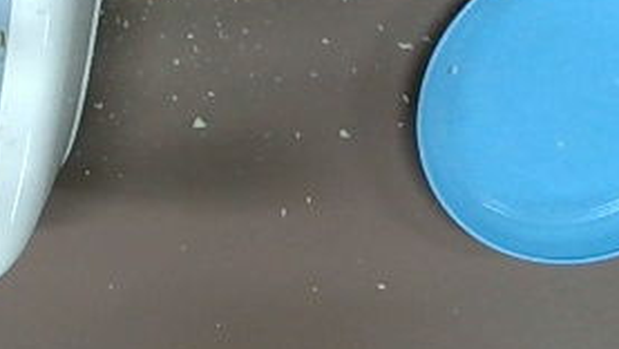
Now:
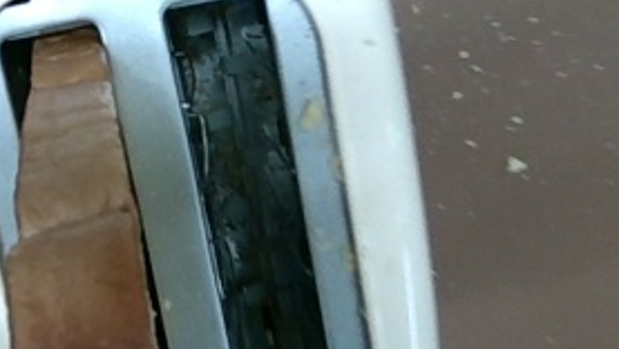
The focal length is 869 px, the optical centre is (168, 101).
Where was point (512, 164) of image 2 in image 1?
[197, 122]
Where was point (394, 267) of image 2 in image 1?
[16, 144]
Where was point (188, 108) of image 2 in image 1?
out of view
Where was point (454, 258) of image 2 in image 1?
[137, 170]
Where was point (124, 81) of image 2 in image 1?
out of view
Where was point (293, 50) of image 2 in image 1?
out of view
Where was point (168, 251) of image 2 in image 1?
out of view
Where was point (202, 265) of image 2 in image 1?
out of view
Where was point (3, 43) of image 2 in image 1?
out of view
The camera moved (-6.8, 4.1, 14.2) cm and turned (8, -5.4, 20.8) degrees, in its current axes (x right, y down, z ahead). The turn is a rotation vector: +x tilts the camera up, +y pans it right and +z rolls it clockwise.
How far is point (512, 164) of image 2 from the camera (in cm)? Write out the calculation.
In image 1: (197, 122)
Lens distortion: small
Without the rotation = (197, 122) rotated by (-8, 5.4, -20.8) degrees = (306, 216)
Disparity in x = 306 - 512 = -206 px
Pixels from centre = 306 - 168 = 138 px
Depth = (focal length * move right - pixels from centre * move ahead) / disparity = (869 * (-6.8) - 138 * 14.2) / (-206) = (-5909.2 - 1959.6) / (-206) = -7868.8 / (-206) = 38.2 cm
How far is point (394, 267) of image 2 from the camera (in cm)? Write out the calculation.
In image 1: (16, 144)
Lens distortion: small
Without the rotation = (16, 144) rotated by (-8, 5.4, -20.8) degrees = (143, 301)
Disparity in x = 143 - 394 = -251 px
Pixels from centre = 143 - 168 = -25 px
Depth = (focal length * move right - pixels from centre * move ahead) / disparity = (869 * (-6.8) - (-25) * 14.2) / (-251) = (-5909.2 - (-355)) / (-251) = -5554.2 / (-251) = 22.1 cm
